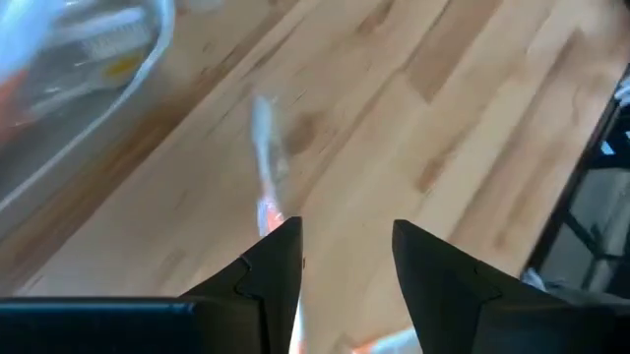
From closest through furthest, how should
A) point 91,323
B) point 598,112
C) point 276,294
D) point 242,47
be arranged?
point 91,323 < point 276,294 < point 242,47 < point 598,112

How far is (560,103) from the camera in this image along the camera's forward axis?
33.6 cm

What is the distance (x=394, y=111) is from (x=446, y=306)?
211 millimetres

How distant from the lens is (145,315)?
1.35 inches

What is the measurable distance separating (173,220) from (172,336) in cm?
18.0

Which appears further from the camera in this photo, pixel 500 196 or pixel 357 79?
pixel 500 196

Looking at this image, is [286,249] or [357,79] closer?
[286,249]

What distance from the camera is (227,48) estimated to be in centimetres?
21.2

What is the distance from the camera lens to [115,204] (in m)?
0.19

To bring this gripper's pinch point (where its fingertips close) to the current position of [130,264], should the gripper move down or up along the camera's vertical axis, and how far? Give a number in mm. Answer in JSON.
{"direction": "down", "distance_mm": 32}

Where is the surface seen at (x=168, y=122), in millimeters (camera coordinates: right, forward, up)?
(-93, 199, 36)

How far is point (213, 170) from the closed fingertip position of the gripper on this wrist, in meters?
0.13

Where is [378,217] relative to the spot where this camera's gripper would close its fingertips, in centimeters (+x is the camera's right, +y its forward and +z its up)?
(3.9, 14.3, -1.1)

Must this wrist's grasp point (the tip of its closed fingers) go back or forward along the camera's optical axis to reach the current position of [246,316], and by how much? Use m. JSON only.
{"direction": "back", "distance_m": 0.061}

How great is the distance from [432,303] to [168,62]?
7.93 inches

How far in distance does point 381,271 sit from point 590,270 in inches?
82.28

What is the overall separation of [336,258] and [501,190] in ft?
0.59

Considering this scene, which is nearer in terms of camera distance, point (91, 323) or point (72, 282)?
point (91, 323)

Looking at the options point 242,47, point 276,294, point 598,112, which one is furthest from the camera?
point 598,112

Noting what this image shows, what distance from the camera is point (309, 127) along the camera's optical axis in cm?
23.3

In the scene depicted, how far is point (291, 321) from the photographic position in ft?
0.28

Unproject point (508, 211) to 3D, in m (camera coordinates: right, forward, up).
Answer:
(0.184, 0.305, -0.031)

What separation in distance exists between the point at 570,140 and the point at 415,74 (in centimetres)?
20.9

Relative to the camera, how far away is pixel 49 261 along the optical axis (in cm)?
17.6

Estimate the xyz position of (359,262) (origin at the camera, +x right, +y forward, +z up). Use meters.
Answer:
(0.033, 0.246, -0.064)

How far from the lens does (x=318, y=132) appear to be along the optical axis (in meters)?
0.23

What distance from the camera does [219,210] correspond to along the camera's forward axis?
0.21 m
